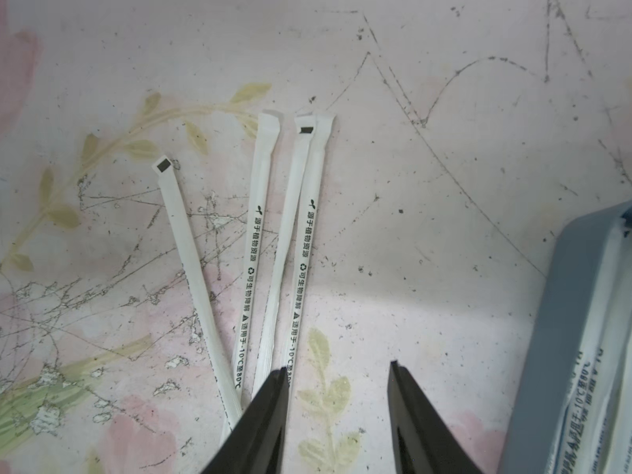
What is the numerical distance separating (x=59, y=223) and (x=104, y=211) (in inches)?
1.57

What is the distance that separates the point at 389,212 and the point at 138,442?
0.757ft

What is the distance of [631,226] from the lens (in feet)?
0.42

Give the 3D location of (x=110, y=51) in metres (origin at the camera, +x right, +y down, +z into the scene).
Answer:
(-0.151, -0.128, 0.205)

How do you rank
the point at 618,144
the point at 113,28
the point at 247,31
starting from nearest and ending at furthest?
the point at 618,144, the point at 247,31, the point at 113,28

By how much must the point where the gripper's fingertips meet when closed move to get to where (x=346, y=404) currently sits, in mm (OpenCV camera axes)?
(12, 50, 75)

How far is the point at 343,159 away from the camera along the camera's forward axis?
170mm

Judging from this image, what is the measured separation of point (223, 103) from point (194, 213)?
0.07 m

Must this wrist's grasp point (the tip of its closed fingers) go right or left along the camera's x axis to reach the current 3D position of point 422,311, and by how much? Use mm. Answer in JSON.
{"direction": "right", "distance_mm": 59}

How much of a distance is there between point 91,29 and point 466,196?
0.955ft

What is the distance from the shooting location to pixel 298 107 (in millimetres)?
177

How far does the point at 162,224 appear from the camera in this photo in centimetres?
19.6

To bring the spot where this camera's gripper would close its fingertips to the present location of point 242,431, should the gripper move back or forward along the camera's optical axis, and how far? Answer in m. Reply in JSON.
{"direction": "back", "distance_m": 0.026}

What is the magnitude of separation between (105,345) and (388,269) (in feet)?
0.68

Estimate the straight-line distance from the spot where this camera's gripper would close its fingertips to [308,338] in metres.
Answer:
0.08

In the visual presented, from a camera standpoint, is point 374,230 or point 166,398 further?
point 166,398

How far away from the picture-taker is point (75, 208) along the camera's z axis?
0.21m

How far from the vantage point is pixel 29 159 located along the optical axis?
0.22 metres

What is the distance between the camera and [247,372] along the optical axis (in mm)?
183

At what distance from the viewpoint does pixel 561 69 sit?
14.5 cm

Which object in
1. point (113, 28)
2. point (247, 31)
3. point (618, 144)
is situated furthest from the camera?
point (113, 28)

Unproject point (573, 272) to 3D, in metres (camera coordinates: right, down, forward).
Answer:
(0.140, 0.018, 0.134)

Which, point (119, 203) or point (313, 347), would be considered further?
point (119, 203)

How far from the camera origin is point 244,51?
0.605 feet

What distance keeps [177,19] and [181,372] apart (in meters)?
0.23

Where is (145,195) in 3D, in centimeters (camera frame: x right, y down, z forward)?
(-12.1, -2.8, 19.9)
